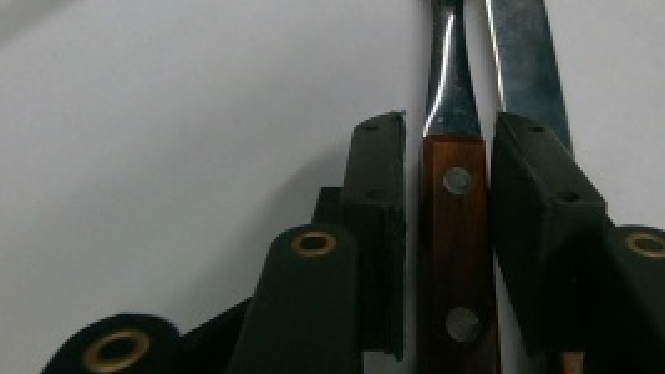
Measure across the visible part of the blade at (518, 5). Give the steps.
Real size ≈ 1.4 cm
Endpoints: (488, 11), (542, 1)
Size in the image = √((542 - 488)² + (11 - 1)²) = 55 px
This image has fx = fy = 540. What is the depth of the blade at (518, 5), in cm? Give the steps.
Distance from the camera = focal length · real size / size in the image = 540 · 1.4 / 55 = 13.7 cm
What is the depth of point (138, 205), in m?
0.111
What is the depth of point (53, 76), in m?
0.122
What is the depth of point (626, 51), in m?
0.134
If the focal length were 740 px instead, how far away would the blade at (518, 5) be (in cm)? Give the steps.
Distance from the camera = focal length · real size / size in the image = 740 · 1.4 / 55 = 18.8 cm
